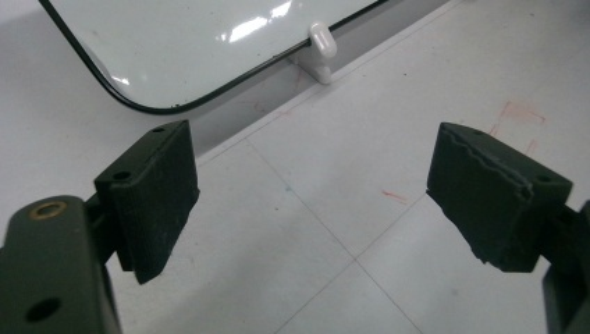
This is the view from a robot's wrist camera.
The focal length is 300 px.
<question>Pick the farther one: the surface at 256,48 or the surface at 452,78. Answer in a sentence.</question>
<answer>In this photo, of the surface at 256,48 and the surface at 452,78, the more distant one is the surface at 452,78.</answer>
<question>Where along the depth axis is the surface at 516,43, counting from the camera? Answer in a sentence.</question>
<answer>The estimated depth of the surface at 516,43 from the camera is 23 centimetres.</answer>
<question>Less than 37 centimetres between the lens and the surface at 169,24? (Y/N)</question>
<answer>Y</answer>
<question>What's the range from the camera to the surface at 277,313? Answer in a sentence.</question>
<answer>The camera sees the surface at 277,313 at a depth of 14 centimetres.</answer>
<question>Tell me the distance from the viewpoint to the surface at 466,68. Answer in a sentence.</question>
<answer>In this image, the depth of the surface at 466,68 is roughly 22 centimetres.</answer>
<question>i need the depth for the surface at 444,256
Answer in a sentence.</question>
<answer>The distance between the lens and the surface at 444,256 is 15 centimetres.</answer>
